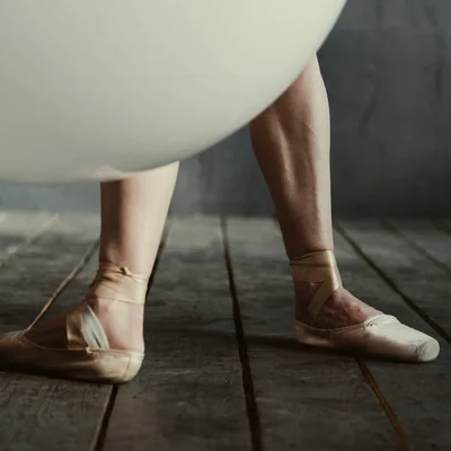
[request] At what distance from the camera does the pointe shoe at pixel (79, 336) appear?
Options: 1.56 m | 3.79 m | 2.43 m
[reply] 2.43 m
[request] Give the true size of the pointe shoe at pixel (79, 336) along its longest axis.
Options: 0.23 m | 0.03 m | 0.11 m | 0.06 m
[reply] 0.23 m
